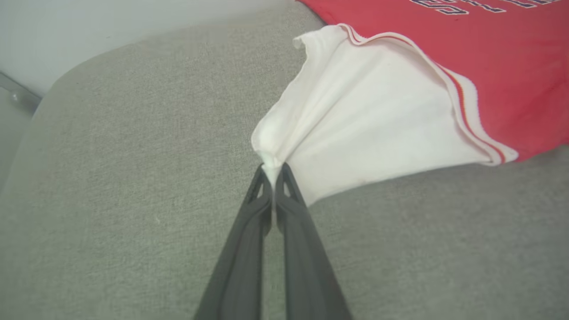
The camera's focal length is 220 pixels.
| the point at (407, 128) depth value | 6.0 in |
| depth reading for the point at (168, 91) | 9.0 in |
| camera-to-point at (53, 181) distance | 7.8 in |
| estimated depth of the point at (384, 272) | 5.2 in |
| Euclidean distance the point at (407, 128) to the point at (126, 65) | 12.7 in |
